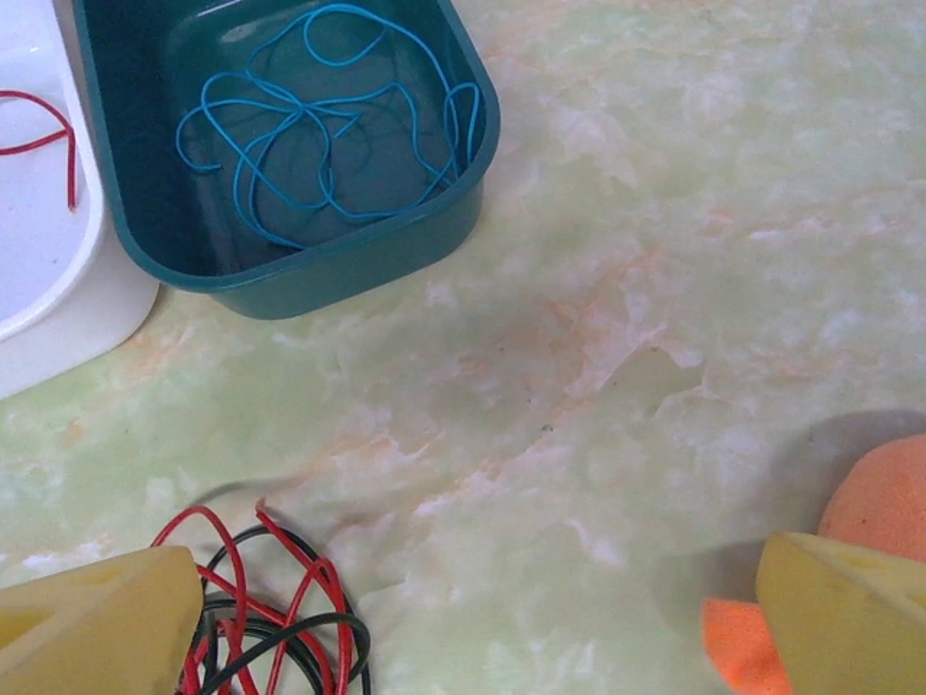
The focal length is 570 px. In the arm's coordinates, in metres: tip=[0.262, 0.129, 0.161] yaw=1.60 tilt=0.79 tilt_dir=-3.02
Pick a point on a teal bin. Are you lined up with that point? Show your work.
Teal bin: at (149, 51)
Where the gripper would land if it went straight down: (512, 561)
Gap right in the picture ≈ -0.191 m
Gap up in the picture ≈ 0.276 m
Picture right, in the arm's axes = (cos(yaw), sin(yaw)) = (cos(1.60), sin(1.60)) = (-0.029, 1.000)
Picture up, in the arm's axes = (-sin(yaw), cos(yaw)) = (-1.000, -0.029)
Move = gap right * picture right + gap up * picture up = -0.191 * (-0.029, 1.000) + 0.276 * (-1.000, -0.029) = (-0.270, -0.199) m
New position = tip + move = (0.262, 0.129) + (-0.270, -0.199) = (-0.008, -0.070) m
Distance to move = sqrt((-0.270)^2 + (-0.199)^2) = 0.335 m
Lined up (within 0.02 m)? 0.335 >= 0.02, so no
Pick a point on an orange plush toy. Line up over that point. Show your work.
Orange plush toy: at (876, 510)
Where the gripper would land if it went straight down: (512, 561)
Gap right in the picture ≈ 0.126 m
Gap up in the picture ≈ 0.013 m
Picture right, in the arm's axes = (cos(yaw), sin(yaw)) = (cos(1.60), sin(1.60)) = (-0.029, 1.000)
Picture up, in the arm's axes = (-sin(yaw), cos(yaw)) = (-1.000, -0.029)
Move = gap right * picture right + gap up * picture up = 0.126 * (-0.029, 1.000) + 0.013 * (-1.000, -0.029) = (-0.017, 0.126) m
New position = tip + move = (0.262, 0.129) + (-0.017, 0.126) = (0.245, 0.255) m
Distance to move = sqrt((-0.017)^2 + 0.126^2) = 0.127 m
Already lined up (within 0.02 m)? 0.127 >= 0.02, so no
